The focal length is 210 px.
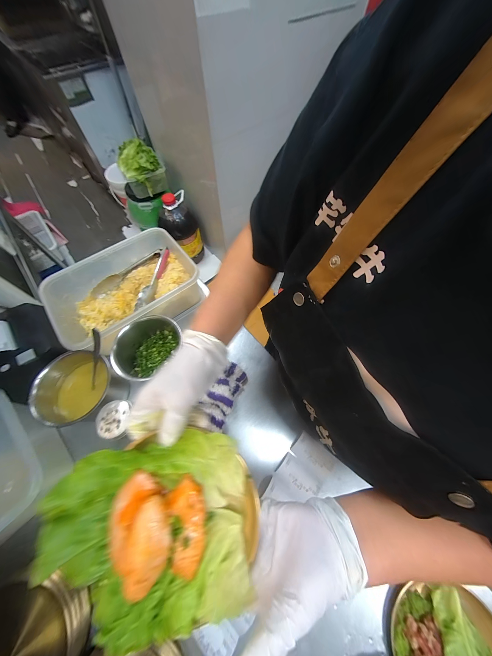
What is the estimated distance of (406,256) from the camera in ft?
0.449

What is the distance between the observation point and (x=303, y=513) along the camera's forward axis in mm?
219

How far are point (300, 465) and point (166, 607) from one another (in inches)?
10.68

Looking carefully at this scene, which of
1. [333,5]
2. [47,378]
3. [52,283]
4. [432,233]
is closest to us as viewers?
[432,233]

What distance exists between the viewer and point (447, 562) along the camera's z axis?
7.99 inches

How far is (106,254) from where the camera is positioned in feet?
1.679

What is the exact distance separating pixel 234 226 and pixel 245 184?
26.8 centimetres

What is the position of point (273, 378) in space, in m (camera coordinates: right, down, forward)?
(0.063, 0.118, 0.483)

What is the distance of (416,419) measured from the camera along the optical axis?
0.155 m

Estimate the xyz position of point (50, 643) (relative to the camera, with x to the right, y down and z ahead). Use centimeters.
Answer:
(-28.0, 45.0, 29.7)

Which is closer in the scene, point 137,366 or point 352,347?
point 352,347

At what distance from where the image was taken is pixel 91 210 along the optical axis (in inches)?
80.37

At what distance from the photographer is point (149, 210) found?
4.722 ft

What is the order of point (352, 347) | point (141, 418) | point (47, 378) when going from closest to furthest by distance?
1. point (352, 347)
2. point (141, 418)
3. point (47, 378)

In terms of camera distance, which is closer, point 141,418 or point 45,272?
point 141,418

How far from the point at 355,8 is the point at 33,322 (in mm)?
1679

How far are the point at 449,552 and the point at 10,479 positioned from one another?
1.886ft

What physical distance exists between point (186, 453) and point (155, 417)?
53 mm

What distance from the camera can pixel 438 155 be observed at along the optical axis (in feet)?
0.382

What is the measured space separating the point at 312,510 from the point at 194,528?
0.122 metres

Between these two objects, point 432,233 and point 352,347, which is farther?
point 352,347

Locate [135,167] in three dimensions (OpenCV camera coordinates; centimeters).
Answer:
(-65.4, -95.2, 123.5)

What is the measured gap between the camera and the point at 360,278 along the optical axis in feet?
0.515
